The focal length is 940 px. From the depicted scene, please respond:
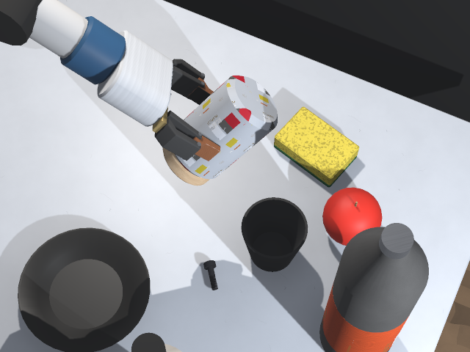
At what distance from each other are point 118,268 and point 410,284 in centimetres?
41.3

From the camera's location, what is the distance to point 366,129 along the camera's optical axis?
4.179 ft

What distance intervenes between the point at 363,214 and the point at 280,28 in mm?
523

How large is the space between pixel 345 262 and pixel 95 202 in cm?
41.2

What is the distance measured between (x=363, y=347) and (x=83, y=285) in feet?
1.171

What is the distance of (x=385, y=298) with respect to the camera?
35.91 inches

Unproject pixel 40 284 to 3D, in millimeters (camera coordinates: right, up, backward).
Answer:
(-240, -134, -1162)

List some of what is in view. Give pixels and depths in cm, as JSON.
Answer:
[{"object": "plate", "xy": [84, 290], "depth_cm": 116.6}, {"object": "bottle", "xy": [374, 290], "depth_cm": 91.0}]

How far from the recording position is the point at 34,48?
1.325 meters

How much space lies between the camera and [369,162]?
1.252 metres

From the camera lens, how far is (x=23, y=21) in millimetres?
884

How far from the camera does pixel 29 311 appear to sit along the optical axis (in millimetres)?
1139

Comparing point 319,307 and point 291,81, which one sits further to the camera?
point 291,81

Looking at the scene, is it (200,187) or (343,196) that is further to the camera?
(200,187)

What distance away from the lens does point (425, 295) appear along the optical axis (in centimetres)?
117.2

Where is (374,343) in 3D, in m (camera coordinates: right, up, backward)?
(0.152, -0.183, -1.028)

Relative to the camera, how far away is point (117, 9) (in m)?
1.355
